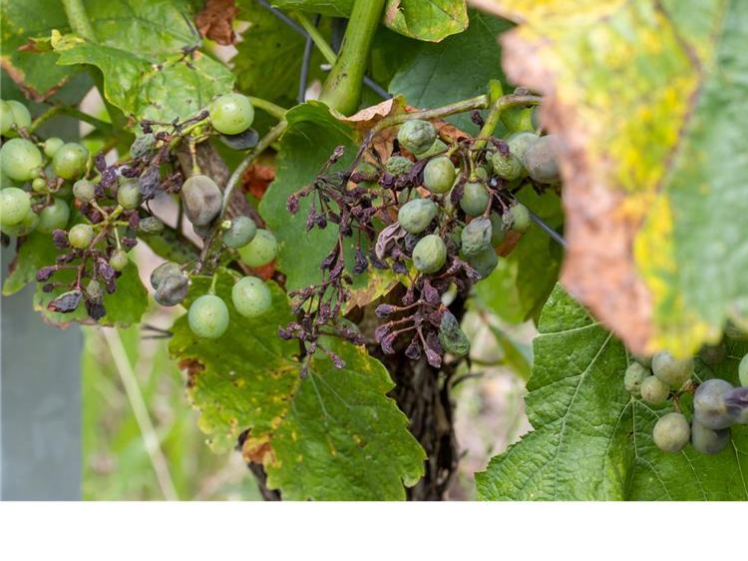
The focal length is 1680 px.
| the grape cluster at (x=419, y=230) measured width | 7 centimetres |
